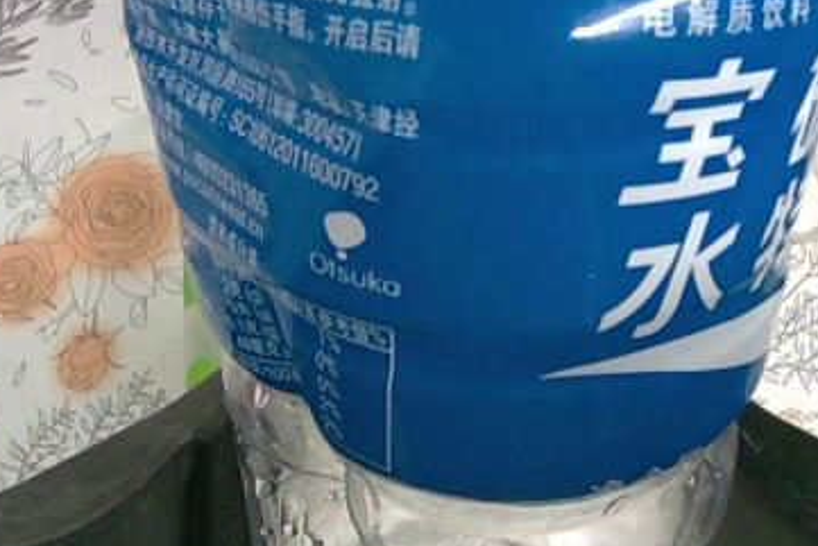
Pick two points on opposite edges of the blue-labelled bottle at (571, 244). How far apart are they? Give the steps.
Real size ≈ 5.4 cm
Opposite edges: (184, 244), (787, 244)
Size in pixels = 787 - 184 = 603 px
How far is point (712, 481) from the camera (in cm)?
9.3
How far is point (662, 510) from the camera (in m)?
0.090
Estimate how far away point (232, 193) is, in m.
0.071
